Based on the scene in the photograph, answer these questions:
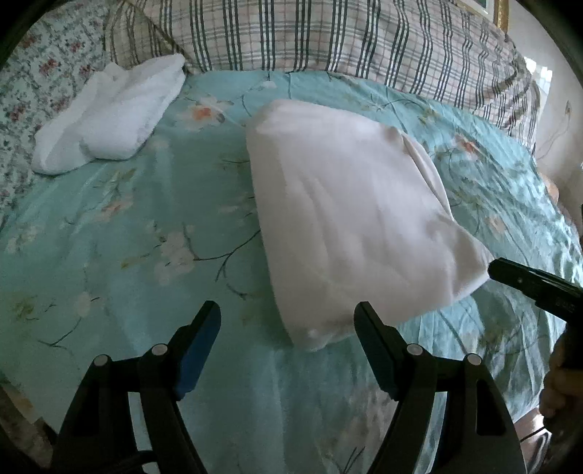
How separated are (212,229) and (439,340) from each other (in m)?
0.25

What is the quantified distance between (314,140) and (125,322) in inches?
10.21

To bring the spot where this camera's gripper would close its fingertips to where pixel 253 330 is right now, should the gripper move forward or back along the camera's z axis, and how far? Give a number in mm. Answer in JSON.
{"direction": "forward", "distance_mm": 37}

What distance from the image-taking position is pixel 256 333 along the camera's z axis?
166 mm

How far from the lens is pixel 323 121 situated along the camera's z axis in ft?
0.79

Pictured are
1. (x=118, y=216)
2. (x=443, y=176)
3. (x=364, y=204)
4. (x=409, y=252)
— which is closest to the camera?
(x=409, y=252)

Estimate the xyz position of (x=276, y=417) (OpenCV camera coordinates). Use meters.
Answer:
(-0.008, 0.125, 0.129)

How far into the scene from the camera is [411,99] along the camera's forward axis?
1.322 feet

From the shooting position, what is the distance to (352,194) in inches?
7.36

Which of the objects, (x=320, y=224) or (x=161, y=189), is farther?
(x=161, y=189)

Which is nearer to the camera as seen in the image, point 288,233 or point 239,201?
point 288,233

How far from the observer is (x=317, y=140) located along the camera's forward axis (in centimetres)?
22.1

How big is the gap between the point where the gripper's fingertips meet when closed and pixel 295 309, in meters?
0.01

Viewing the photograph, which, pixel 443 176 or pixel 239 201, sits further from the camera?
pixel 443 176

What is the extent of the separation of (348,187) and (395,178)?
0.259 feet

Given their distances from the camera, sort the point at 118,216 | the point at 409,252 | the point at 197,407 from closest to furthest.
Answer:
the point at 197,407 < the point at 409,252 < the point at 118,216

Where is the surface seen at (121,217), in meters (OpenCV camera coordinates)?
(-0.204, -0.035, 0.222)

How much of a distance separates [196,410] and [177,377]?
0.10 m

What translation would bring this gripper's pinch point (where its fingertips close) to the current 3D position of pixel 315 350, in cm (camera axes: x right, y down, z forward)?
(2.1, 4.4, 2.4)

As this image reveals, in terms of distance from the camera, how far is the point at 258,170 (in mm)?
202

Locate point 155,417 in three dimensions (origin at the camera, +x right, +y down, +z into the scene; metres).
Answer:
(-0.037, 0.049, 0.042)

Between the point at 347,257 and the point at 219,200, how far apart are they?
0.16 metres

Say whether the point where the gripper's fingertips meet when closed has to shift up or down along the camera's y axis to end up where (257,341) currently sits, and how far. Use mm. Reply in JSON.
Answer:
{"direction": "down", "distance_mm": 39}

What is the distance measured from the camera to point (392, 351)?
0.236 ft

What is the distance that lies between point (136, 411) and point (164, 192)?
24.2cm

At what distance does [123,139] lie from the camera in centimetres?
27.9

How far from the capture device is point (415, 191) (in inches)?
9.00
